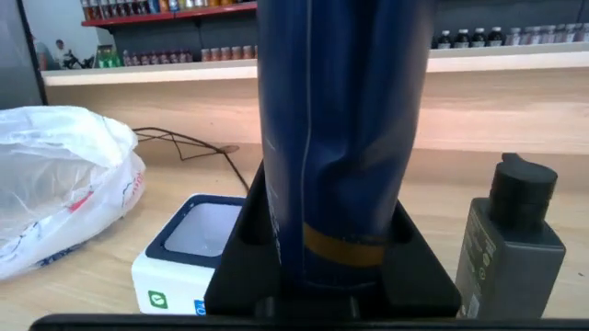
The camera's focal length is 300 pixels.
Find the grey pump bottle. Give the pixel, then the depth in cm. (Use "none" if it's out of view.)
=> (511, 248), 18.3 cm
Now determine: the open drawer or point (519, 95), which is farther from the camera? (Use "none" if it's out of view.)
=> none
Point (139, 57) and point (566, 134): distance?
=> 219.0 cm
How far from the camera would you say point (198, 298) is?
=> 23.6 cm
